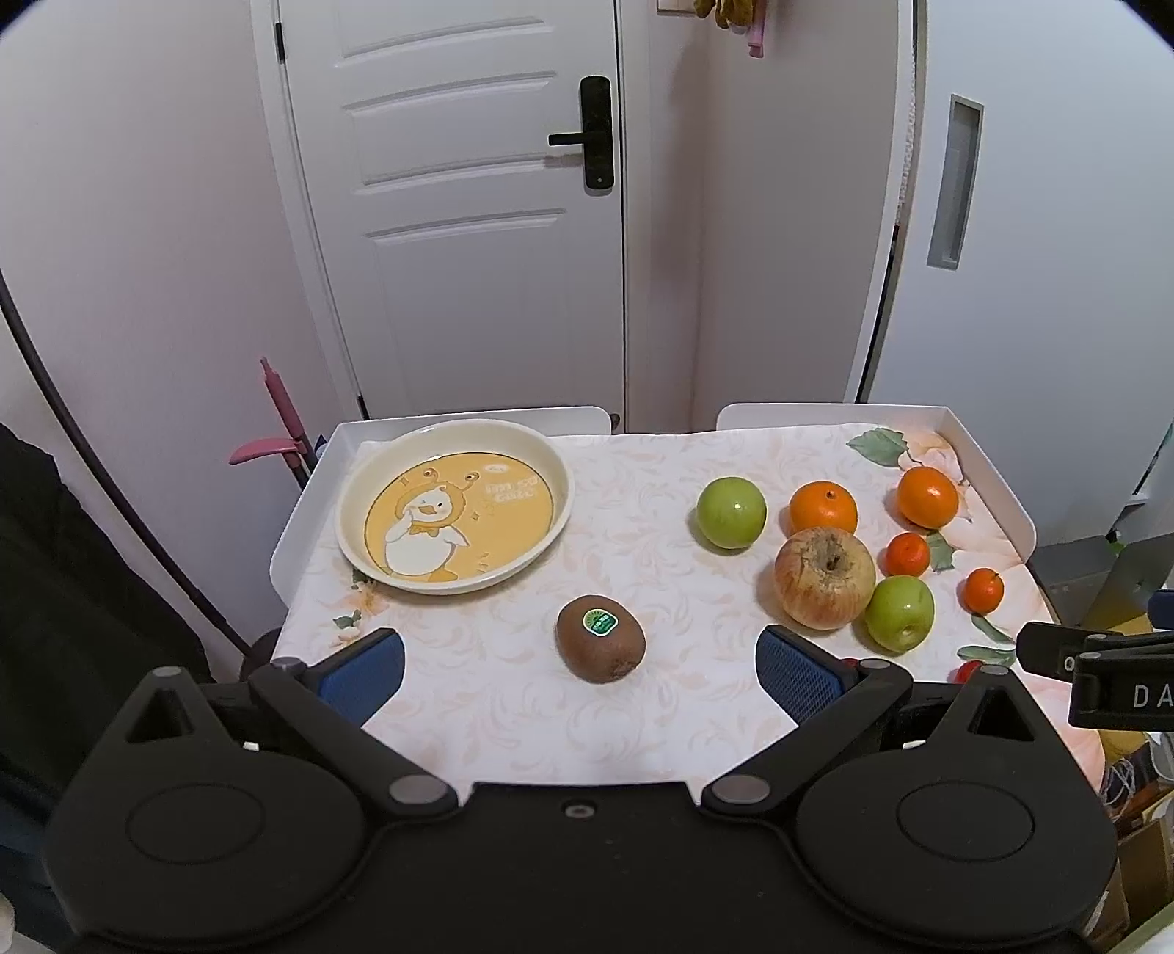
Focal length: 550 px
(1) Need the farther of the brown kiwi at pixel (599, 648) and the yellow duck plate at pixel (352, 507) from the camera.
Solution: the yellow duck plate
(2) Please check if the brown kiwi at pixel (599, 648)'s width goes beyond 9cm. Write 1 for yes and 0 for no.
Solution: 0
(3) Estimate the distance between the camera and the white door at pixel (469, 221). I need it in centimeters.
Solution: 114cm
